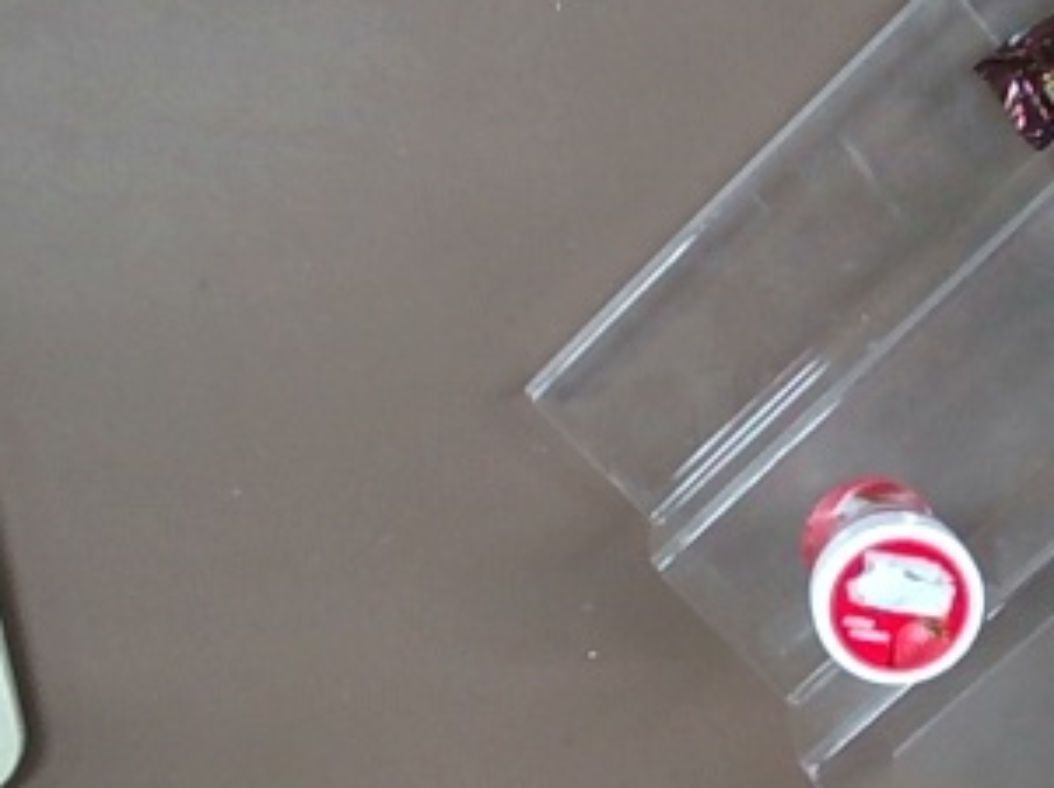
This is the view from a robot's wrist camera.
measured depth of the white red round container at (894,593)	39.2 cm
